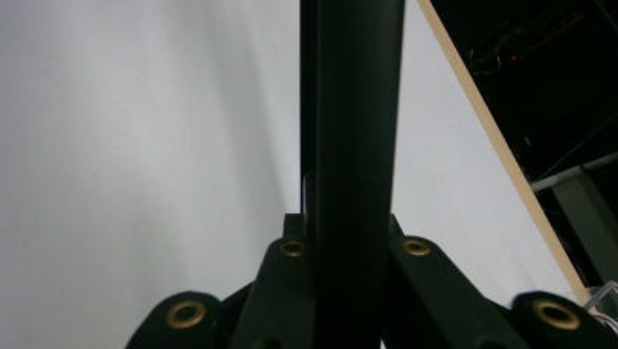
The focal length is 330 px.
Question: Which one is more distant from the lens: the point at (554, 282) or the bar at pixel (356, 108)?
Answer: The point at (554, 282)

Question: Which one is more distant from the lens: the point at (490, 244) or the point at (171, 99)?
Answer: The point at (490, 244)

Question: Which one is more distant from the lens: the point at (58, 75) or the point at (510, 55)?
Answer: The point at (510, 55)

